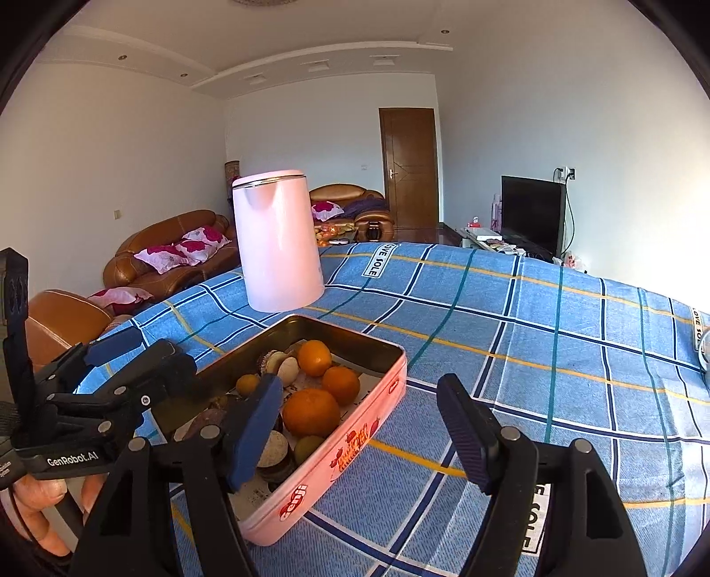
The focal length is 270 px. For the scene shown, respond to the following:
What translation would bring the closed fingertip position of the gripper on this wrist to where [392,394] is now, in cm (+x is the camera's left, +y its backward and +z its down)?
(-2.8, -8.9, 3.7)

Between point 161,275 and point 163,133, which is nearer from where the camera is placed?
point 161,275

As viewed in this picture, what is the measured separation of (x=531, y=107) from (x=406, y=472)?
2273 mm

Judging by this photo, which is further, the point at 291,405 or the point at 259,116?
the point at 259,116

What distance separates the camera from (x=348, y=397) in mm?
225

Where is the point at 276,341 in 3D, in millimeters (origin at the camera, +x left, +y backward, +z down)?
(93, -298, 41)

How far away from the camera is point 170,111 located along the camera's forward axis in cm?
222.4

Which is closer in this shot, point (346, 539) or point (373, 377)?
point (346, 539)

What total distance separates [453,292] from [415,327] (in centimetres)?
9.4

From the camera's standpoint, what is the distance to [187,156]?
109.93 inches

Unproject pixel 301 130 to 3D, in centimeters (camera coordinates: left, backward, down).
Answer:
(89.5, -357.5, -275.3)

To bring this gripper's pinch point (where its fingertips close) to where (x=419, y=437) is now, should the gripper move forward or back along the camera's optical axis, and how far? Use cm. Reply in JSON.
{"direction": "forward", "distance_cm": 7.0}

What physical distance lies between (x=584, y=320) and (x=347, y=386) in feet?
1.092

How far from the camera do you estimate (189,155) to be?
111.44 inches

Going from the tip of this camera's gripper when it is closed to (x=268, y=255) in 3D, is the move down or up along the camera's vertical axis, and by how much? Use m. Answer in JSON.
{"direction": "up", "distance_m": 0.111}

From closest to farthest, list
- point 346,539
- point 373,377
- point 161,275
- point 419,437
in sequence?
point 346,539
point 419,437
point 373,377
point 161,275

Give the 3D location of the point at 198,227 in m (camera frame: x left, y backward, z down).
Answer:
(1.893, -2.736, -0.921)

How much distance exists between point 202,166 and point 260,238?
401.1cm

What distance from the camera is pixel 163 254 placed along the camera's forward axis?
1864 mm

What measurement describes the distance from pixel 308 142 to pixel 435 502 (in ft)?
14.783

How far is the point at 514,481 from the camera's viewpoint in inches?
2.07

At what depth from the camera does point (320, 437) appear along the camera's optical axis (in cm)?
18.4

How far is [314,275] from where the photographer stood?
439 millimetres

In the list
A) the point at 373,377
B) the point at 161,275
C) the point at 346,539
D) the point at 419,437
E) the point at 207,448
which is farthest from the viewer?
the point at 161,275

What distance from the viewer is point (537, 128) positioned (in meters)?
1.309

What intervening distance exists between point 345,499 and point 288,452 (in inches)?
2.08

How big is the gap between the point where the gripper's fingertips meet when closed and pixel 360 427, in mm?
75
